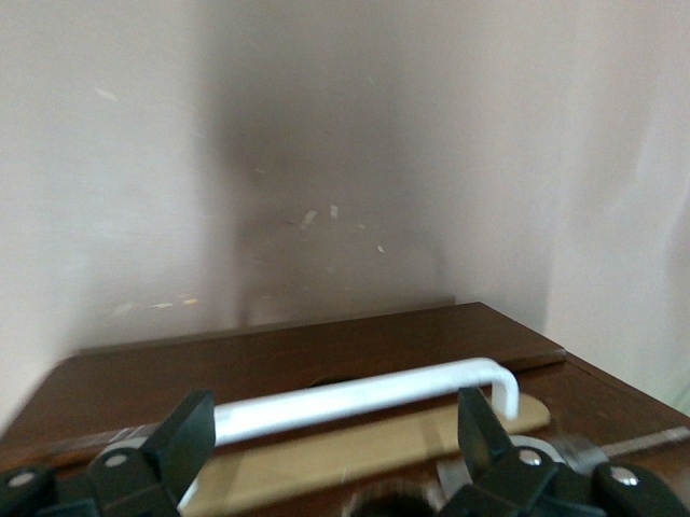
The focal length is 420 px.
I'd like to know which is nearer the camera: pixel (400, 410) or the white bar handle near (356, 399).
The white bar handle near (356, 399).
Which one is more distant from the lens: the pale wood strip near (356, 457) or pixel (510, 143)?
Pixel (510, 143).
Estimate the distance from the camera to pixel (29, 480).
About 9.9 centimetres.
Depth to pixel (105, 237), please.
About 27.5 centimetres.
whats closer to the camera pixel (319, 270) or pixel (295, 396)
Pixel (295, 396).
